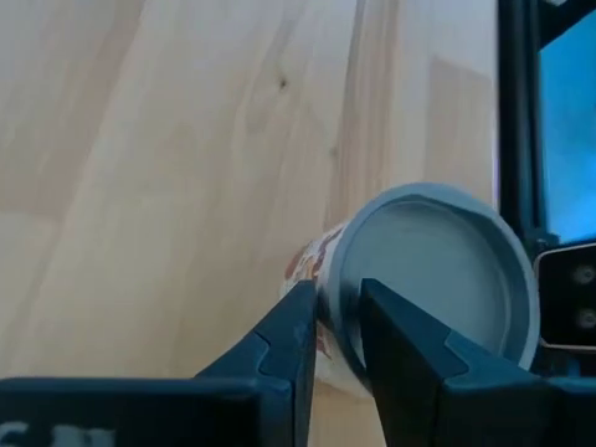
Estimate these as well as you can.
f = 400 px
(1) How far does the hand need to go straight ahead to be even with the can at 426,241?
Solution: approximately 0.5 in
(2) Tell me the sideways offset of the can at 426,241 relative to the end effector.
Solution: 1.1 in to the right
